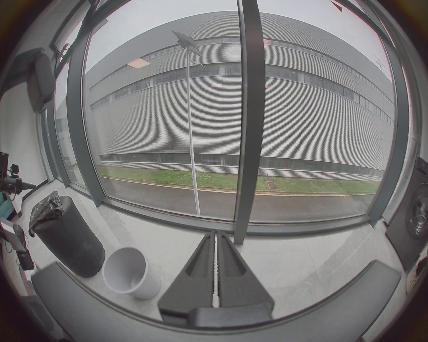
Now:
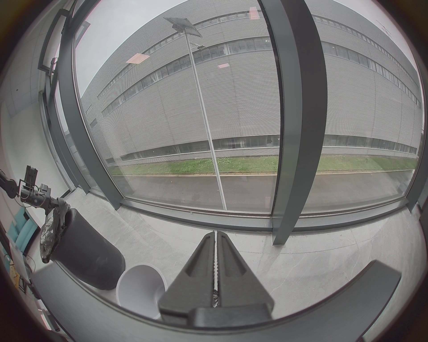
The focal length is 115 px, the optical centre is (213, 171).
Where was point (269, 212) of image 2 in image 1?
[232, 219]
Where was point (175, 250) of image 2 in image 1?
[151, 245]
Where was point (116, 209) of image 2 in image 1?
[97, 206]
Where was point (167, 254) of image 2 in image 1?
[144, 248]
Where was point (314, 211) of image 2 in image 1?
[271, 221]
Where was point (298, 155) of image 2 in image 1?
[244, 175]
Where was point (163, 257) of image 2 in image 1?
[141, 250]
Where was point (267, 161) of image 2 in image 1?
[230, 178]
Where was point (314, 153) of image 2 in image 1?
[255, 175]
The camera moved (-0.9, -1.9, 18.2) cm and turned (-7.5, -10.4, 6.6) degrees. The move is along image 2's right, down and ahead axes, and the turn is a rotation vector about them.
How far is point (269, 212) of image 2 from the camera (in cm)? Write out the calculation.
In image 1: (232, 219)
Lens distortion: too large to triangulate
Estimated depth ≈ 59.4 cm
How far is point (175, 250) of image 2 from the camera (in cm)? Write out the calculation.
In image 1: (151, 245)
Lens distortion: too large to triangulate
Estimated depth ≈ 56.4 cm
